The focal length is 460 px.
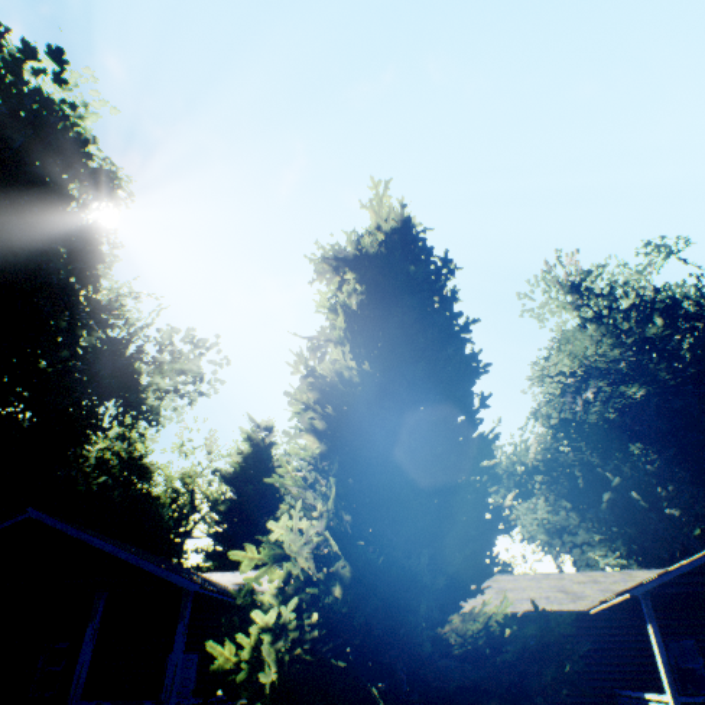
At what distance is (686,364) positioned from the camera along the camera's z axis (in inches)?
1160

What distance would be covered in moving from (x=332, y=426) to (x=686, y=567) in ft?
36.4

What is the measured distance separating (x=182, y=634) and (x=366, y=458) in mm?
7117

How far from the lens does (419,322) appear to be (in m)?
9.15

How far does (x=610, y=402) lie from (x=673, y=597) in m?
16.0

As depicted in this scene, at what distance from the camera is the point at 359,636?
5.78 m

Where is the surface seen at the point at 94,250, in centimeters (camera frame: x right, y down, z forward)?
(-1890, -724, 3555)

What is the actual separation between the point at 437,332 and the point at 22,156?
62.5 feet

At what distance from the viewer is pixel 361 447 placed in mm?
8002

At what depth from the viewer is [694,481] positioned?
25640 mm

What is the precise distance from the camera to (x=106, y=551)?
39.6ft

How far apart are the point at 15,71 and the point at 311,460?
19390mm

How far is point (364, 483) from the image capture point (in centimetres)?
839

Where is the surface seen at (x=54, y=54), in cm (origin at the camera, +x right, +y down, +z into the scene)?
(-1103, -1092, 1871)

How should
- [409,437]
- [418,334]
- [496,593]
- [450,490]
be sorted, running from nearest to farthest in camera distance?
1. [450,490]
2. [409,437]
3. [418,334]
4. [496,593]

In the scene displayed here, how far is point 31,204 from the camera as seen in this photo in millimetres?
20640

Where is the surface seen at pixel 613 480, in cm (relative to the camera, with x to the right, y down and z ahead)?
(1418, 702, 2407)

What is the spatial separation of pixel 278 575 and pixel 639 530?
27.5m

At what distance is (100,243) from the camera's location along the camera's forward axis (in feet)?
117

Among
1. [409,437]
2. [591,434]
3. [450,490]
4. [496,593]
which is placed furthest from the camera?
[591,434]

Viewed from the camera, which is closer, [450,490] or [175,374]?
[450,490]

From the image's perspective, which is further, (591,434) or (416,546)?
(591,434)

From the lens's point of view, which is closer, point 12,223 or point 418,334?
point 418,334
